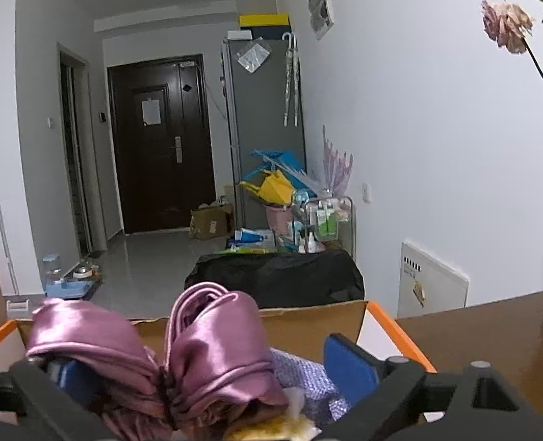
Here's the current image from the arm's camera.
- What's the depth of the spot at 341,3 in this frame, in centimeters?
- Depth: 159.2 cm.
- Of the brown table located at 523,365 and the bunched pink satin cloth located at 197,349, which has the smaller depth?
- The bunched pink satin cloth is closest.
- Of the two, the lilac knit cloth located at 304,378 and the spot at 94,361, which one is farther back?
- The lilac knit cloth located at 304,378 is farther.
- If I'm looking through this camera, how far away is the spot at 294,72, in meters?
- It's roughly 2.689 m from the lens.
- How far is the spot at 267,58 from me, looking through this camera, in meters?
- Estimated at 2.661 m.
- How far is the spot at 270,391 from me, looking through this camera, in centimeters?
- Maybe 10.9 cm.
